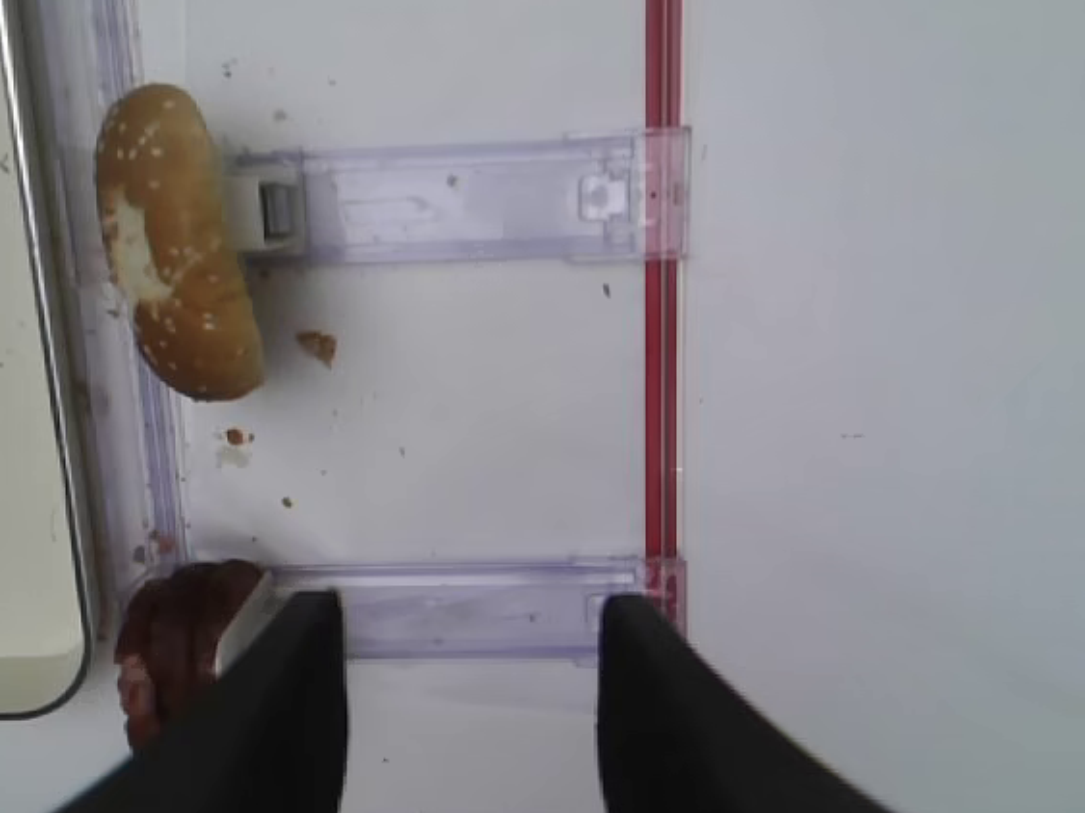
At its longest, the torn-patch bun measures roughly 77 millimetres.
